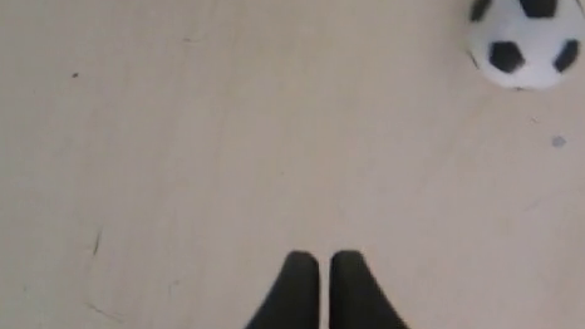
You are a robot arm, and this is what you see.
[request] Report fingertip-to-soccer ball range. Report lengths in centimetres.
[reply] 10.1
